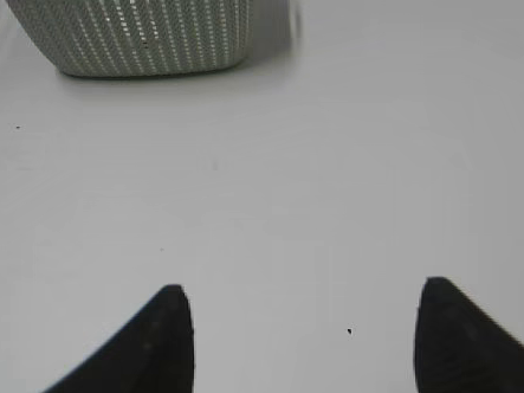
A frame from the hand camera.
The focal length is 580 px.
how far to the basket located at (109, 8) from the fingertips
approx. 15.6 inches
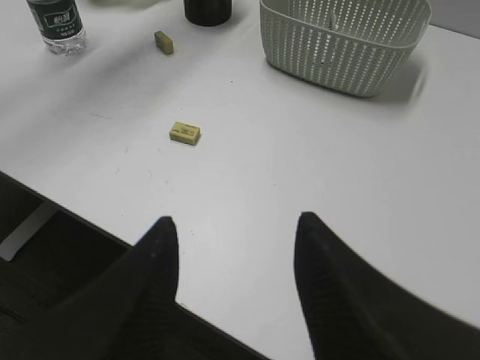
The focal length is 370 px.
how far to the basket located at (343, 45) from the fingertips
approx. 15.0 inches
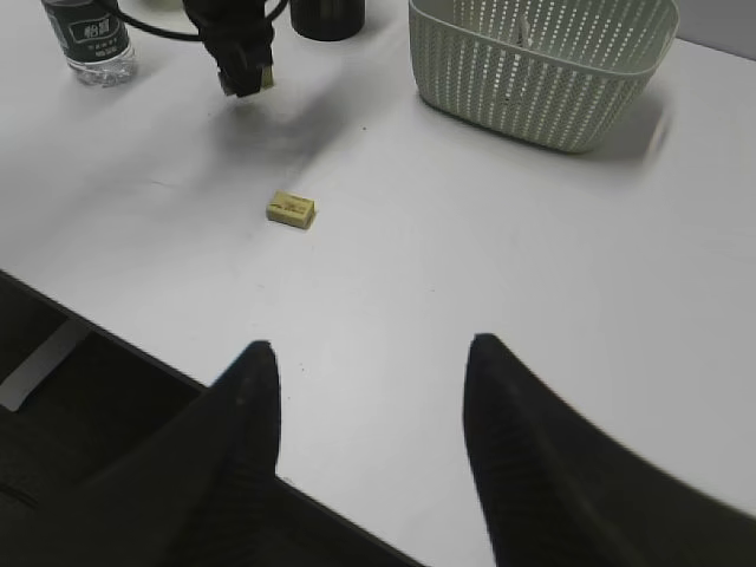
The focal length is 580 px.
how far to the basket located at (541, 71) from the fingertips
approx. 15.0 inches
